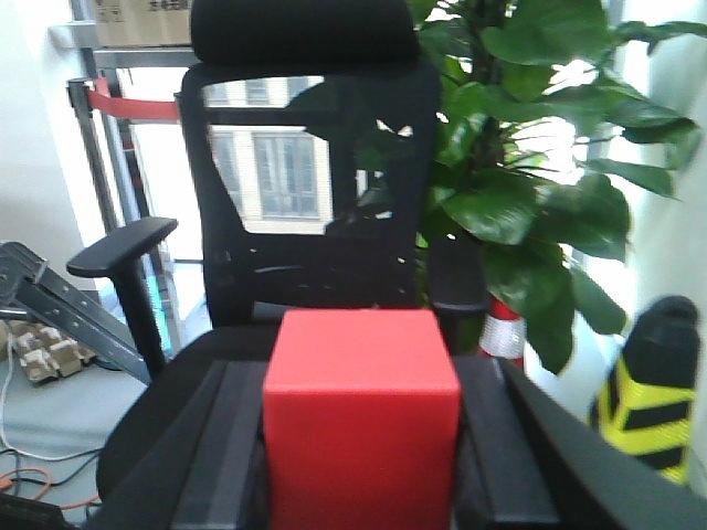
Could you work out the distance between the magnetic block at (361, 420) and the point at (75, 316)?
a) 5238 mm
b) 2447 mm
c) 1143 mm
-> c) 1143 mm
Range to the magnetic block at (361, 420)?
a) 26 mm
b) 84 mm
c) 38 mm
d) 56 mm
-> b) 84 mm
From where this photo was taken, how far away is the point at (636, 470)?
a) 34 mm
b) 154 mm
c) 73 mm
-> c) 73 mm
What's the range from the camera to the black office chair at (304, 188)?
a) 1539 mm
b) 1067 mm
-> b) 1067 mm
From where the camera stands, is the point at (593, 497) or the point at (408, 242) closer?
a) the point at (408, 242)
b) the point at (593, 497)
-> b) the point at (593, 497)
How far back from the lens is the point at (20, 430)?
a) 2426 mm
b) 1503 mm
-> b) 1503 mm
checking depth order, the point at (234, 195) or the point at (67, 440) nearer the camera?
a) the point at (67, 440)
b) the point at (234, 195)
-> b) the point at (234, 195)
